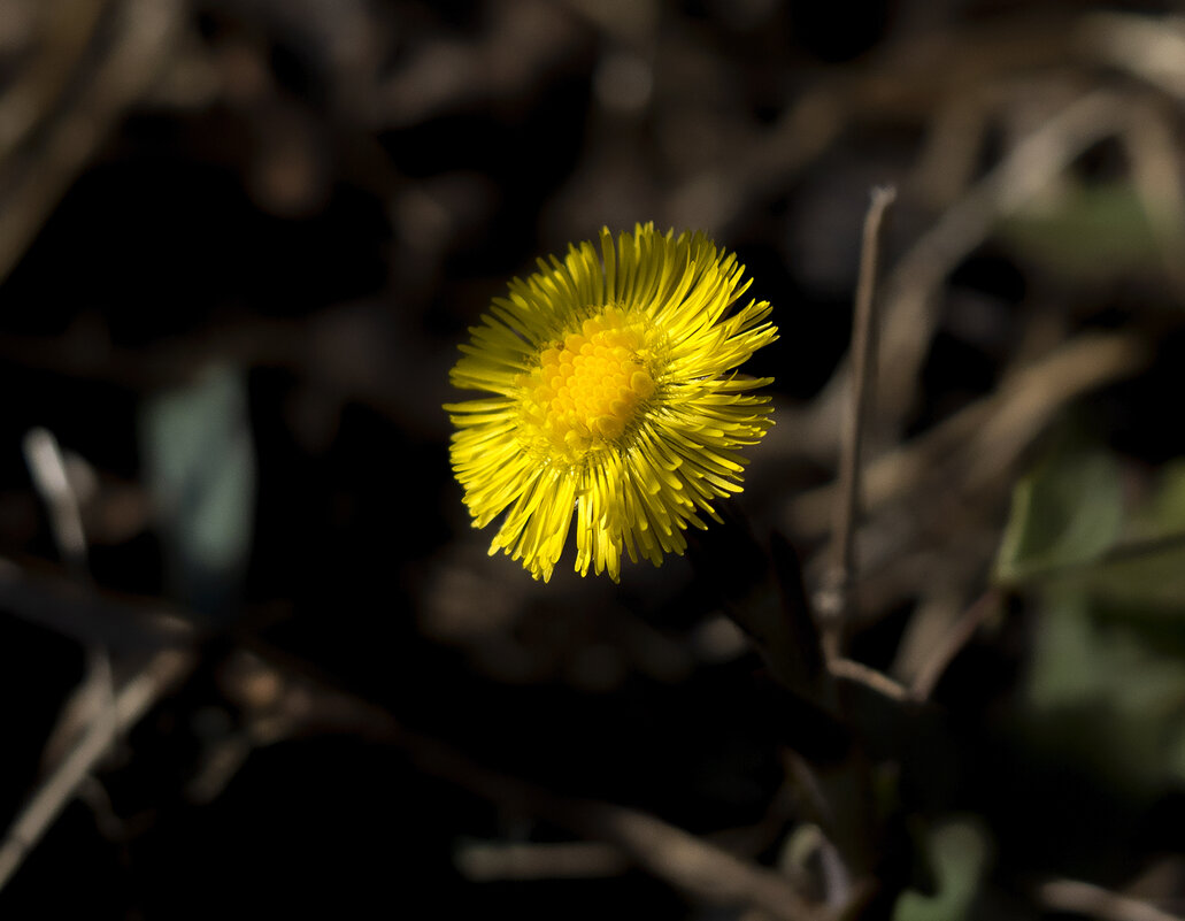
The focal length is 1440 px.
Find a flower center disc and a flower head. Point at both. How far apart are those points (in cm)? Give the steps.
Flower center disc: pixel (587, 385), depth ≈ 9.6 cm
Flower head: pixel (609, 401), depth ≈ 9.5 cm
Gap in the image plane ≈ 0.2 cm
Depth gap = 9.6 − 9.5 = 0.1 cm
Distance = √(gap in the image plane² + depth gap²) = √(0.2² + 0.1²) = 0.2 cm
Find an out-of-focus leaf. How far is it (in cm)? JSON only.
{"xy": [201, 486], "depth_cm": 13.7}
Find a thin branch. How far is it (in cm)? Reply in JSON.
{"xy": [852, 431], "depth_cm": 10.8}
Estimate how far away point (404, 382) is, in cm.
15.6
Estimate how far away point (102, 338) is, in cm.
15.7
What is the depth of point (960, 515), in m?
0.139
